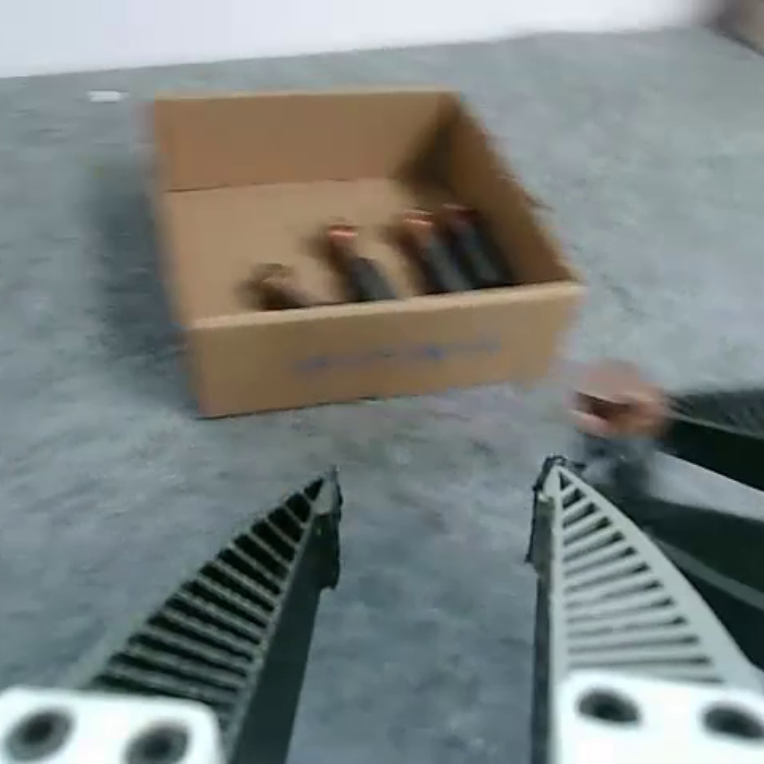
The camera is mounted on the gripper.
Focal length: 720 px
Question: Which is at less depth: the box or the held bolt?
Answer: The held bolt

